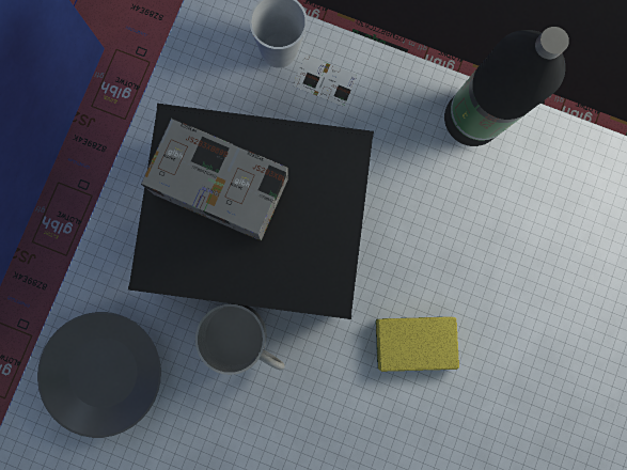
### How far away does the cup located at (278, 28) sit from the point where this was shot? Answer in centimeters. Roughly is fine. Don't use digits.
one hundred one centimetres

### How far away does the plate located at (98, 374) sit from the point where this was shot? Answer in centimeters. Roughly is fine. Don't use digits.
ninety-seven centimetres

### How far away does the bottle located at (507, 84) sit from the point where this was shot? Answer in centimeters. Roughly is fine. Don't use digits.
seventy-nine centimetres

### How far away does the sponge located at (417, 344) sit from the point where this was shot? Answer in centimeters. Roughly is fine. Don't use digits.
ninety-seven centimetres

